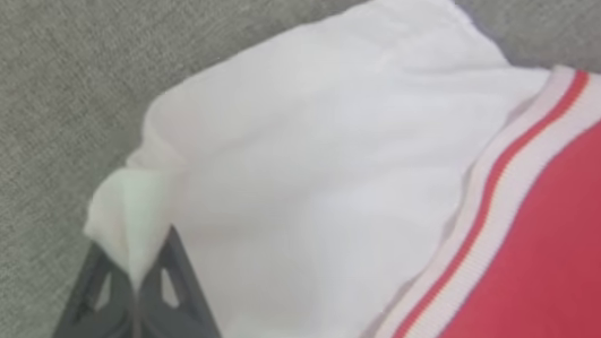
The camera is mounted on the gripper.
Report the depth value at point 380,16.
168 millimeters
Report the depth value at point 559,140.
177 millimeters
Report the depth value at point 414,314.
168 millimeters
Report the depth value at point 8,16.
144 millimeters
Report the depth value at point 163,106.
153 millimeters
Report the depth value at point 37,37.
146 millimeters
